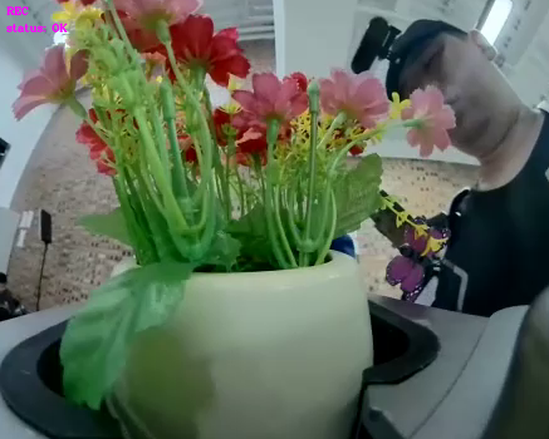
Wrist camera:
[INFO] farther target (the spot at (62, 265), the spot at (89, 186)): spot at (89, 186)
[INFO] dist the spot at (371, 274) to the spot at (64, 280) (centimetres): 325
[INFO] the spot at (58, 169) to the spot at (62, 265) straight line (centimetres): 176
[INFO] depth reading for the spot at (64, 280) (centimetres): 136
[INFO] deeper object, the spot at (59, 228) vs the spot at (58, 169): spot at (58, 169)
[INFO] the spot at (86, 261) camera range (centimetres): 146
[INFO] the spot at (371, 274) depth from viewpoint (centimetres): 158
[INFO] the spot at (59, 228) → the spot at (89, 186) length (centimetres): 75
